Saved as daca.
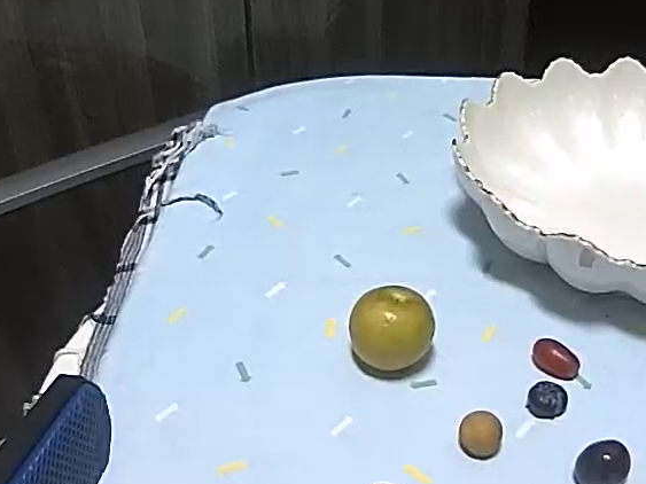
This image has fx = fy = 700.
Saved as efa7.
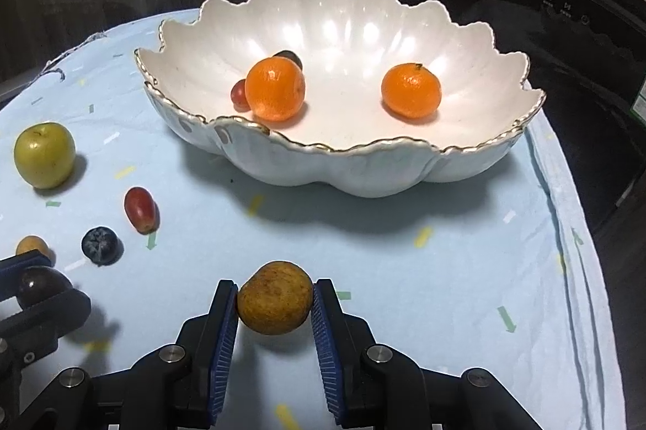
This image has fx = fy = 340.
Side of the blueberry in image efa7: left.
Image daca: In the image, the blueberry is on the right.
